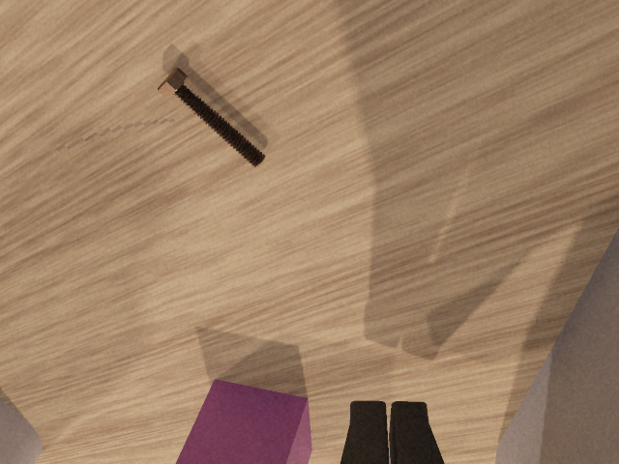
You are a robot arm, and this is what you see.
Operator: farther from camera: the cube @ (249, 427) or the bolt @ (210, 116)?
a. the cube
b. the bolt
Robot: a
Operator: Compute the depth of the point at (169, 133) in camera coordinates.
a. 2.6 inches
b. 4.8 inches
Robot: b
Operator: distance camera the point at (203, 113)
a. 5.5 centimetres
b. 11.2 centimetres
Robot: b
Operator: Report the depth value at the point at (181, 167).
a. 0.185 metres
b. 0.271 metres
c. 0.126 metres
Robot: c
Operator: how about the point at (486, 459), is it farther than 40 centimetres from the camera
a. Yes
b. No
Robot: b
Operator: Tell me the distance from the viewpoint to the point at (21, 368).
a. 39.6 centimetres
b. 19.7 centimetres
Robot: b
